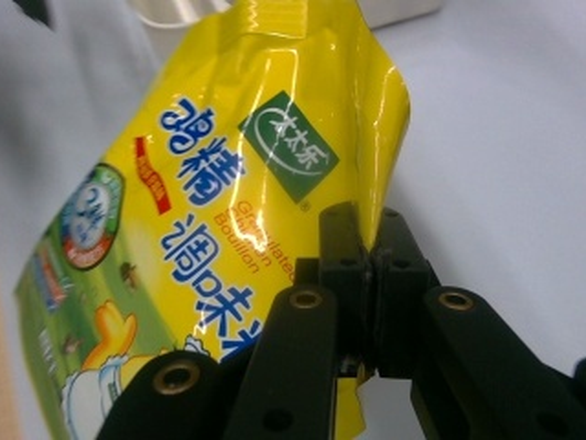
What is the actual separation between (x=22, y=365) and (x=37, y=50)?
0.688 feet

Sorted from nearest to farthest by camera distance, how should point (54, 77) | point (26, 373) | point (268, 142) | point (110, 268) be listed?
point (268, 142), point (110, 268), point (26, 373), point (54, 77)

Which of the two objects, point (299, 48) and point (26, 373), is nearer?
point (299, 48)

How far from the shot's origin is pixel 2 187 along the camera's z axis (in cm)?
23.7

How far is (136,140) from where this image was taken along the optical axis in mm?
144

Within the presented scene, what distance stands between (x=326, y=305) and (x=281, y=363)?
16mm

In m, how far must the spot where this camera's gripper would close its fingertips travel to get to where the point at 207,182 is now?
0.044

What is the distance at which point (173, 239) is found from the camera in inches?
4.63

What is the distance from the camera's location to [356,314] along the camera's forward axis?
7.6 cm

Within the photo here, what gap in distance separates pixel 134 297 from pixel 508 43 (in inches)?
11.86

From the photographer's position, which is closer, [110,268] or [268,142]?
[268,142]

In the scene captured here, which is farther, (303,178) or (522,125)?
(522,125)

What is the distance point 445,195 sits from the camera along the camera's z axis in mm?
228

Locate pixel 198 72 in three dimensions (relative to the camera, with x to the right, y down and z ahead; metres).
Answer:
(-0.032, -0.050, 0.136)

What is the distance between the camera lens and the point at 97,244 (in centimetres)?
14.3

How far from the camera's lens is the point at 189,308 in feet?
0.356

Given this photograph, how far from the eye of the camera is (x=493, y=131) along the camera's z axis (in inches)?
9.74

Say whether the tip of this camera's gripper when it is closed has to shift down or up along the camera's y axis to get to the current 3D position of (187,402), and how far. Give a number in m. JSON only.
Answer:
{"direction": "down", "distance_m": 0.018}

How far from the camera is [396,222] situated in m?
0.092

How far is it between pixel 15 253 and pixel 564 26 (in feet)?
1.300

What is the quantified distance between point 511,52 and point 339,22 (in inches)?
9.11

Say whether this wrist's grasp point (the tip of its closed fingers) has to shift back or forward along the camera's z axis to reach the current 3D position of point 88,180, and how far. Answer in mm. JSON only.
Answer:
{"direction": "forward", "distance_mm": 47}

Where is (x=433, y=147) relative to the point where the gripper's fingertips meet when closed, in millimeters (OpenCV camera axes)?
(71, -51, 131)

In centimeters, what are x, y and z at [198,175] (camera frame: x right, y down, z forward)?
(-2.7, -1.3, 11.9)

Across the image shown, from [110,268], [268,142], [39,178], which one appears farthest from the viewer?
[39,178]

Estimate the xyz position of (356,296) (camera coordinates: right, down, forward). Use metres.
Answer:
(0.012, 0.015, 0.076)

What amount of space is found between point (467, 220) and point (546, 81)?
13.1 centimetres
